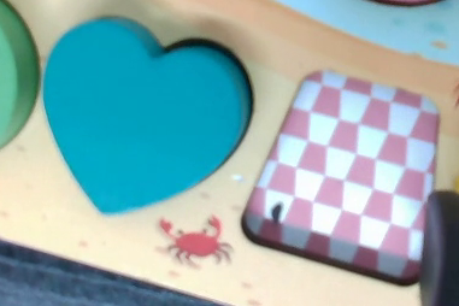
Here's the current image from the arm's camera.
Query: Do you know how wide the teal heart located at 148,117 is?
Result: 2.3 cm.
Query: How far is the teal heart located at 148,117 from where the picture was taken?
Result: 8.5 cm.
